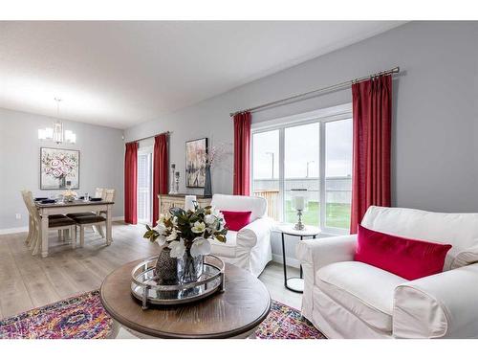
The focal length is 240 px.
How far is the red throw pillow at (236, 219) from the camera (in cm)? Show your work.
Opposite edges: (221, 212), (251, 212)
Physical size ≈ 36.7 cm
Apparent size = 251 - 221 = 30 px
Depth = focal length × physical size / apparent size = 240 × 36.7 / 30 = 293.6 cm
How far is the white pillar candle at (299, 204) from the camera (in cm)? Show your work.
Opposite edges: (299, 195), (299, 210)
Physical size ≈ 15.7 cm
Apparent size = 210 - 195 = 15 px
Depth = focal length × physical size / apparent size = 240 × 15.7 / 15 = 251.2 cm
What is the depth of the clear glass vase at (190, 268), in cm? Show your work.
Opposite edges: (189, 252), (189, 282)
Physical size ≈ 17.2 cm
Apparent size = 282 - 252 = 30 px
Depth = focal length × physical size / apparent size = 240 × 17.2 / 30 = 137.6 cm
